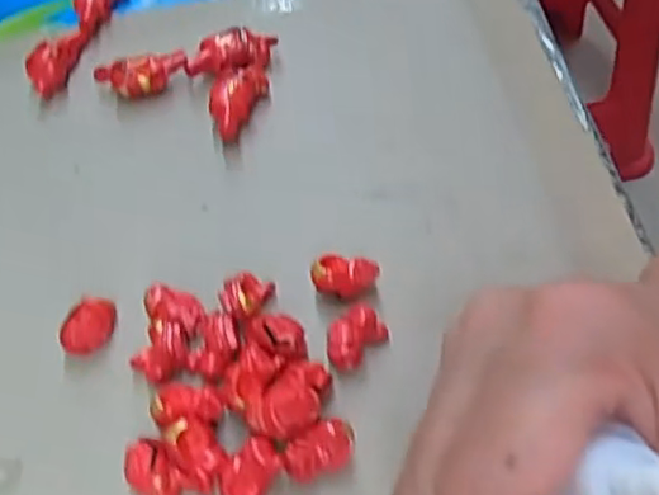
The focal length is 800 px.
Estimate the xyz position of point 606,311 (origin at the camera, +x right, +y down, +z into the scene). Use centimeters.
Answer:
(6.0, 1.4, 17.4)

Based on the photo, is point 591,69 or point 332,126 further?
point 591,69

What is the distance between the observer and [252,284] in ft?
0.854

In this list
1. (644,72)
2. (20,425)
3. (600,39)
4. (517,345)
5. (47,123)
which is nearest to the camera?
(517,345)

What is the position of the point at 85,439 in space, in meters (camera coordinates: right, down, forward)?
(-0.075, 0.059, 0.244)

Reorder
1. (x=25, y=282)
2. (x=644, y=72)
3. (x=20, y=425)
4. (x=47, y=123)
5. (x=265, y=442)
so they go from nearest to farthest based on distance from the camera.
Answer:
(x=265, y=442) < (x=20, y=425) < (x=25, y=282) < (x=47, y=123) < (x=644, y=72)

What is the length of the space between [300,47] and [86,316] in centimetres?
14.7

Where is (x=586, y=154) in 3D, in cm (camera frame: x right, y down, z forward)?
(9.7, -3.5, 30.4)

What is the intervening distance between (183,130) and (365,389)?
135 millimetres

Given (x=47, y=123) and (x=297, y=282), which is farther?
(x=47, y=123)

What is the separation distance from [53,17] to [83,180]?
0.097 meters

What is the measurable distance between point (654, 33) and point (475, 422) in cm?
99.3

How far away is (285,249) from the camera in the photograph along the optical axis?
27.5 cm

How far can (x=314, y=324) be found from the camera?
260 mm

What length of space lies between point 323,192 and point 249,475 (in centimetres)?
11.3

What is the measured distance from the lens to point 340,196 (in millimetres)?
292

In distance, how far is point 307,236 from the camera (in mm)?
281

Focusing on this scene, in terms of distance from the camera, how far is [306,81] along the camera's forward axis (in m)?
0.322

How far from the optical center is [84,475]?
237mm

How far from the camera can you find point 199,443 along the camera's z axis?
22.8 cm

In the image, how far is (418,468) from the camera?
173 mm

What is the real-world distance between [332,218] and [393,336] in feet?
0.173

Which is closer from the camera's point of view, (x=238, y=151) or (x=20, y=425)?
(x=20, y=425)
